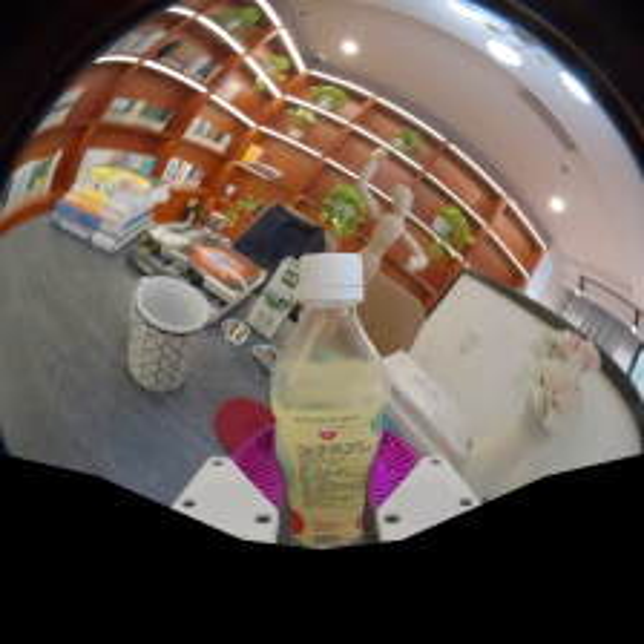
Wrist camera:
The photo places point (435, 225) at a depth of 1.996 m.
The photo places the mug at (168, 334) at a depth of 0.186 m.
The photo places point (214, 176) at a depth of 2.139 m.
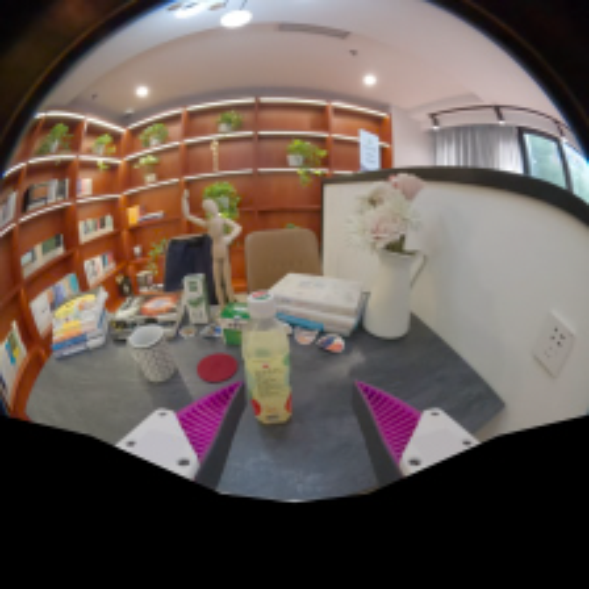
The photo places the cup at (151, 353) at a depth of 0.367 m.
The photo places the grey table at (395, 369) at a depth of 0.442 m.
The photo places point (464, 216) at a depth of 0.404 m.
